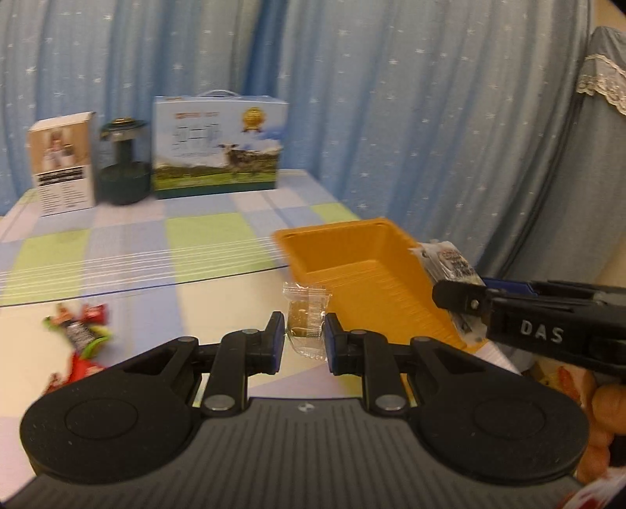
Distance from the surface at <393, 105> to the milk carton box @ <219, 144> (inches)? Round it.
About 21 inches

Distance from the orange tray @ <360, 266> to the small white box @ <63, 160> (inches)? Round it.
About 23 inches

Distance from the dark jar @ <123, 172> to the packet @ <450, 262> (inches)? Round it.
About 22 inches

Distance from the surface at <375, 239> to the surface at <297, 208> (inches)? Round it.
About 8 inches

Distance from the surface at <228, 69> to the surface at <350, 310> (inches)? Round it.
About 24 inches

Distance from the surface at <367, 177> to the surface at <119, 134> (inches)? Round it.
About 28 inches

